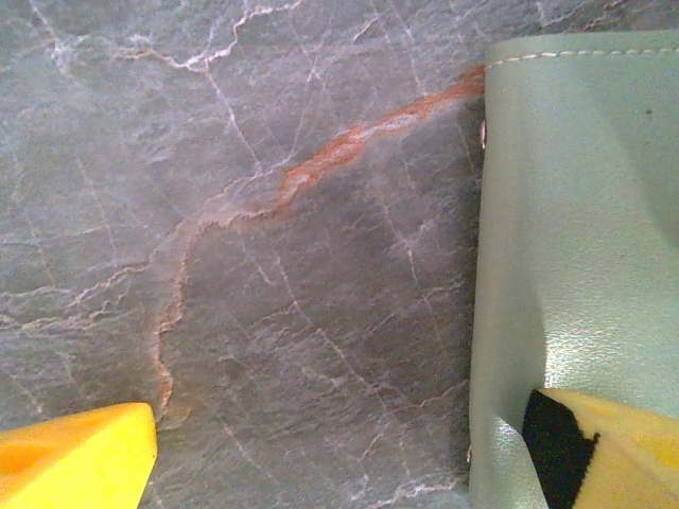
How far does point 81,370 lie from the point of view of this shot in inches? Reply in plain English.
It's 3.6 inches away.

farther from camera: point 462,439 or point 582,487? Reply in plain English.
Point 462,439, I'd say.

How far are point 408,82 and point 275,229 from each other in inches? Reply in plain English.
Just about 1.6 inches.

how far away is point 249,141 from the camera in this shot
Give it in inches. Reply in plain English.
3.4 inches from the camera.

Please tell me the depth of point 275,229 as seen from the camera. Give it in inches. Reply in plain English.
Approximately 3.5 inches.

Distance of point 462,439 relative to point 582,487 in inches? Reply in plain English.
Just about 1.3 inches.

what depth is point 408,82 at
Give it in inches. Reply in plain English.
Approximately 3.4 inches.

